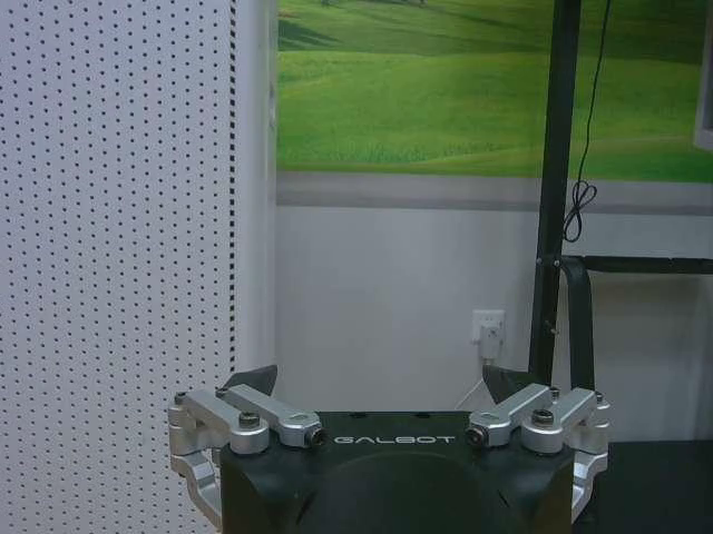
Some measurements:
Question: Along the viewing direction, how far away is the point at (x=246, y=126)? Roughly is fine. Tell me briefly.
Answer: About 566 mm from the camera.

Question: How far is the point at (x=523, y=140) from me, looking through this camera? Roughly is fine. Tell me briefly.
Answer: Somewhere near 1098 mm.

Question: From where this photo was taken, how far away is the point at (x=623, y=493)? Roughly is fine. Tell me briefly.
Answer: Somewhere near 951 mm.

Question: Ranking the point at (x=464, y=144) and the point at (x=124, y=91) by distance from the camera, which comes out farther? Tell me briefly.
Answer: The point at (x=464, y=144) is further.

